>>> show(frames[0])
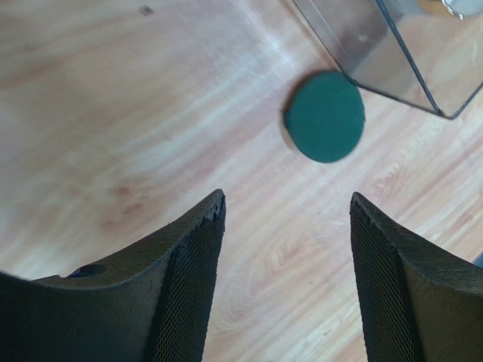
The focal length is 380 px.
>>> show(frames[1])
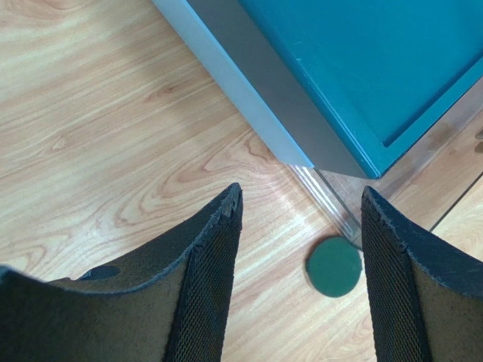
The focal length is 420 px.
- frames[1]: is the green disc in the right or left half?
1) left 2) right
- 2) right
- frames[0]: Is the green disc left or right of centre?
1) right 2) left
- 1) right
